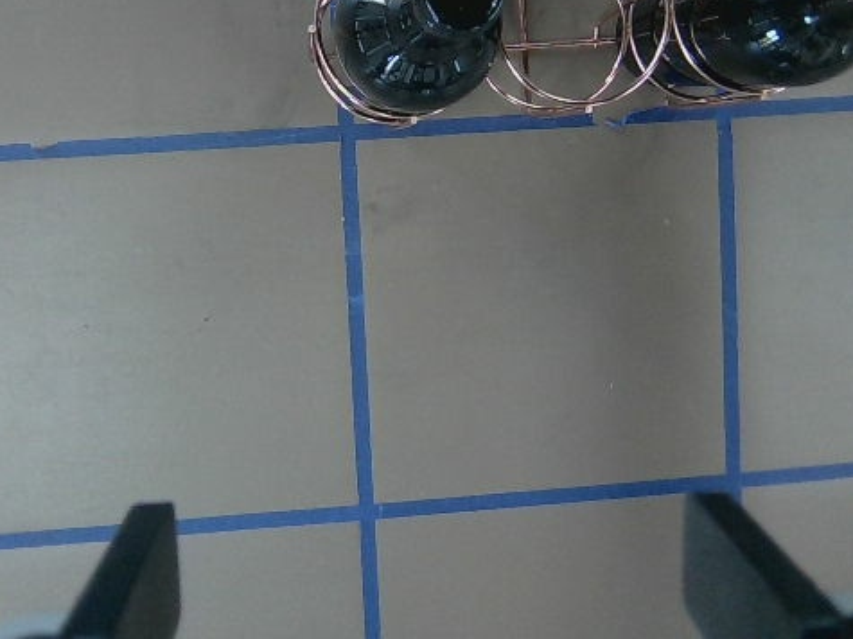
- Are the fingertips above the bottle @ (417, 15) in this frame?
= no
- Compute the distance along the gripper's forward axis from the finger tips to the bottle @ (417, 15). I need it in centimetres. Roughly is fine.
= 11
